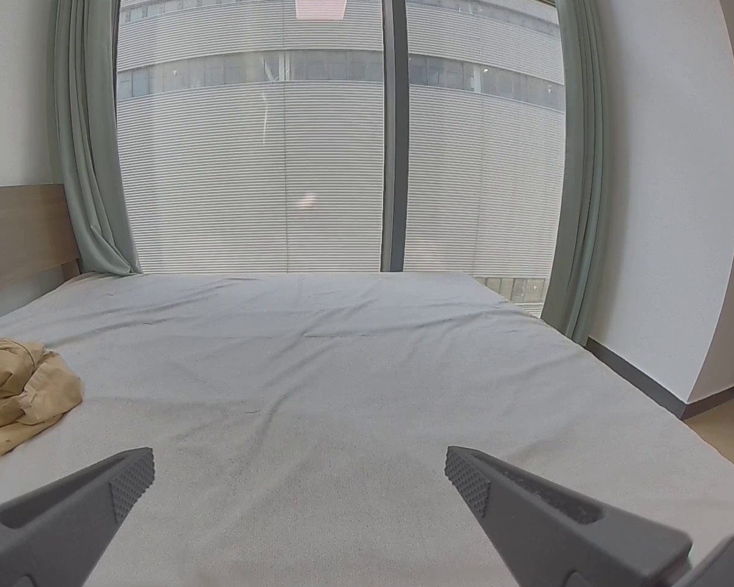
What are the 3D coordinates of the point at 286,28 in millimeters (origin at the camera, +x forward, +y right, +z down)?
(1219, -330, -1300)

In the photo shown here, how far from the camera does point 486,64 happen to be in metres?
1.37

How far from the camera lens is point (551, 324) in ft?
5.44

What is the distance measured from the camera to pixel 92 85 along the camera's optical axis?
0.90 metres

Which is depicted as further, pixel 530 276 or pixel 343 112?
pixel 530 276

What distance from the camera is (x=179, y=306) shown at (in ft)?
3.01

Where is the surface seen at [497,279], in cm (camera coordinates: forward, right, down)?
(168.7, 70.5, -7.6)

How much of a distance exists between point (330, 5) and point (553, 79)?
122.4 cm

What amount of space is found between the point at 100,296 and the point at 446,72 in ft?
6.02

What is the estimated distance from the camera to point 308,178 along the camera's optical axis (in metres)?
1.46

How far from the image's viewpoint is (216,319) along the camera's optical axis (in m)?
0.85

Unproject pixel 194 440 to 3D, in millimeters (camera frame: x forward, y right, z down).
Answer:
(409, -257, 231)

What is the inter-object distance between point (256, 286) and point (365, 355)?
66.0cm

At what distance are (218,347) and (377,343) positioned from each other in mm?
396

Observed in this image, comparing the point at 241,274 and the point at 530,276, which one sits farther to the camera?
the point at 530,276

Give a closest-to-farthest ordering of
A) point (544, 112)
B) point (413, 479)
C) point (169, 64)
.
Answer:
point (413, 479)
point (169, 64)
point (544, 112)

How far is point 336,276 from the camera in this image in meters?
1.38

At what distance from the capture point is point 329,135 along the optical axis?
142.3 cm

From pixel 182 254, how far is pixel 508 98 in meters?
1.87

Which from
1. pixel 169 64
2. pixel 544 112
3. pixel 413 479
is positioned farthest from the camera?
pixel 544 112

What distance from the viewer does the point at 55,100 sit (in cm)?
85.0

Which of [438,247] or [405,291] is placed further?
[438,247]

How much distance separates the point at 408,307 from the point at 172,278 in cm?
102.0
